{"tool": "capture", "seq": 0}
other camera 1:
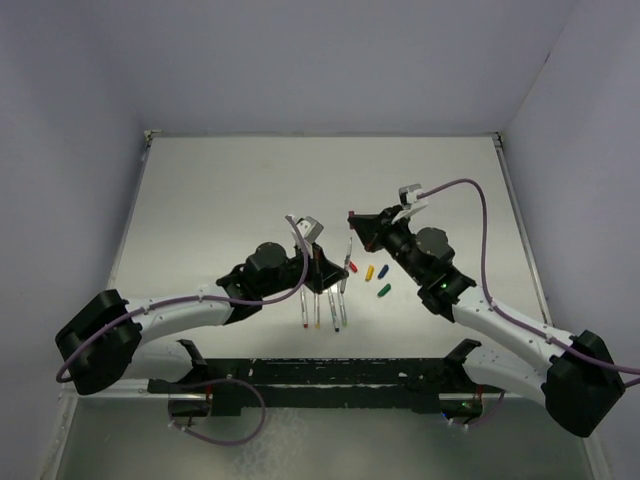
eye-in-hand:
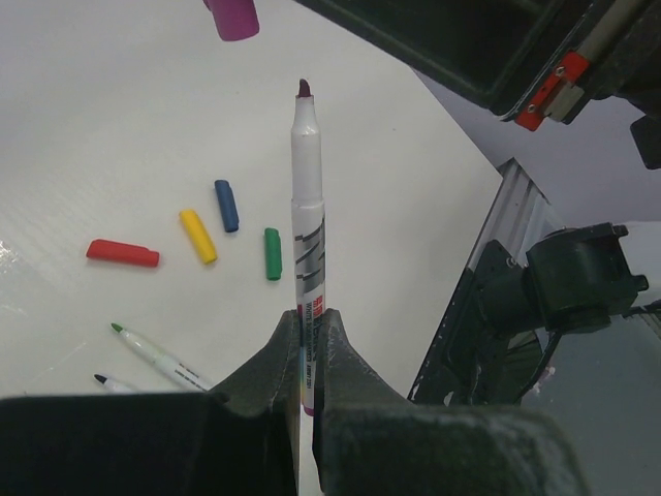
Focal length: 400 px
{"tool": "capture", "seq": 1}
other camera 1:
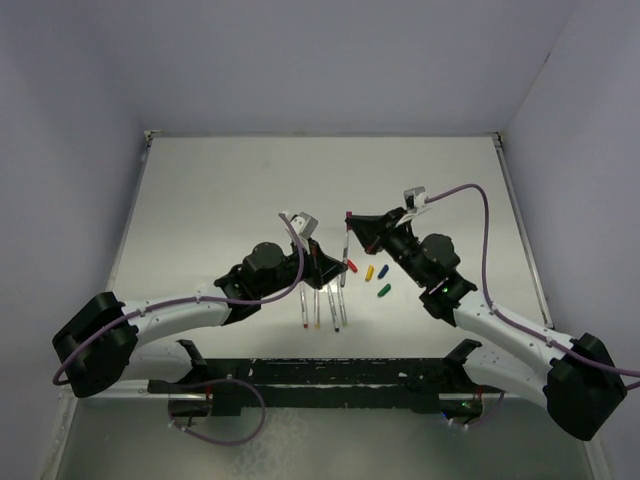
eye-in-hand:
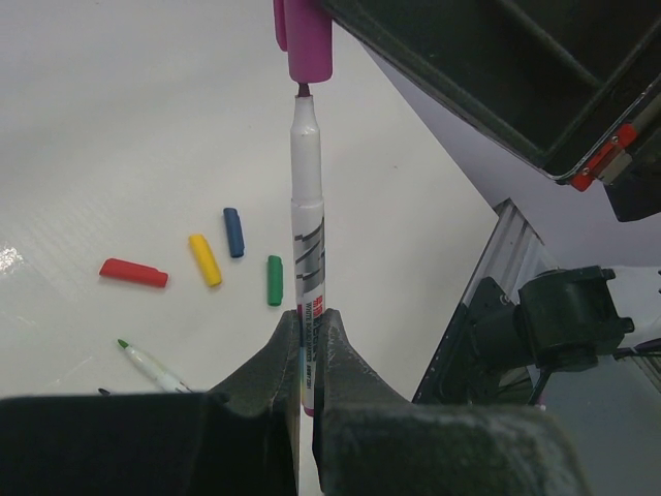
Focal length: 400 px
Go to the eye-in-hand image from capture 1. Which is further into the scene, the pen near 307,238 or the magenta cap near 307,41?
pen

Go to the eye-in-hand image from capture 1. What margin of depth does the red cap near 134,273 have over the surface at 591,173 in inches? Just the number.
6.4

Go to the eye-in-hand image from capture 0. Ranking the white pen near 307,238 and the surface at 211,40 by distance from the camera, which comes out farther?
surface at 211,40

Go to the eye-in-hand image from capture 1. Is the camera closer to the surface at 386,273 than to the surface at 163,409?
No.

